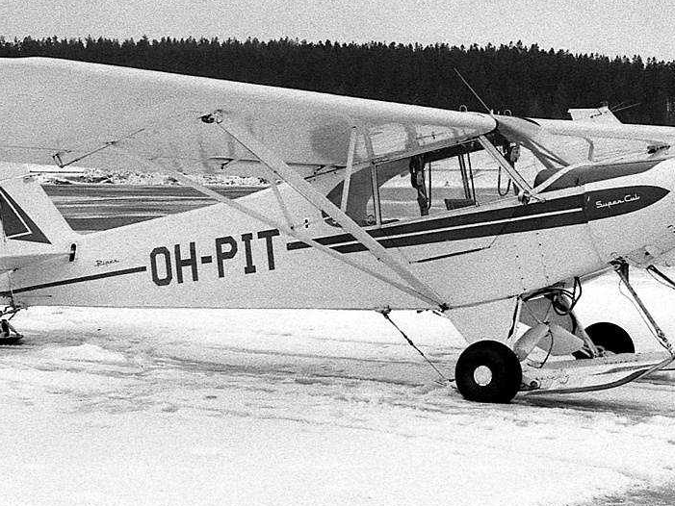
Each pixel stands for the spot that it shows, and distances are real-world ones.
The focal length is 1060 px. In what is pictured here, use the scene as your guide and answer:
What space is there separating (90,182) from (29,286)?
50.7m

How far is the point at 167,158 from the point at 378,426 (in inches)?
110

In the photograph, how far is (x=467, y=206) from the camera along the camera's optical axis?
25.5 ft

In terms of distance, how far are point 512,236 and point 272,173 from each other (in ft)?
5.83

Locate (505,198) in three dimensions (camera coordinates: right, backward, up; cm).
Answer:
(120, -764, 39)

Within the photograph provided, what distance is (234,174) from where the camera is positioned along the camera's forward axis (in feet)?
28.7

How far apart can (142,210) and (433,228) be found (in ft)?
78.6

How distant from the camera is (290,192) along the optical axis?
27.8 ft

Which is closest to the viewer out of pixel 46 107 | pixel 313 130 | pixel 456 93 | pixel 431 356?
pixel 46 107

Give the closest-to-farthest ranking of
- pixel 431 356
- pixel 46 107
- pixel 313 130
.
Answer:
pixel 46 107
pixel 313 130
pixel 431 356

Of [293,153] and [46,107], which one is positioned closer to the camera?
[46,107]

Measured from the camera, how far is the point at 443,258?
7804 millimetres

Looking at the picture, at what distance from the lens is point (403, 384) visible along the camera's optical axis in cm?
789

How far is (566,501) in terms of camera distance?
4851 mm

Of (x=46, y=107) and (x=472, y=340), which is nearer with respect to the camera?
(x=46, y=107)

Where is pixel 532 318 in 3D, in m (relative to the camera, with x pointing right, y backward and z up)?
(1.46, -7.95, -0.49)

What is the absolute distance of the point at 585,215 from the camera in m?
7.24

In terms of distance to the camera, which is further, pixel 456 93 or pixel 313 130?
pixel 456 93

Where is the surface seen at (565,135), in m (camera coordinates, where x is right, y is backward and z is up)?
(1.95, -9.10, 1.01)

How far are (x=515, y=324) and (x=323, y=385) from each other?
1486mm

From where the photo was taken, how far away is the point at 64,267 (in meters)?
9.78

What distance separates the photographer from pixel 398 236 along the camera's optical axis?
7965mm

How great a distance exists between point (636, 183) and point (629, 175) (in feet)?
0.35
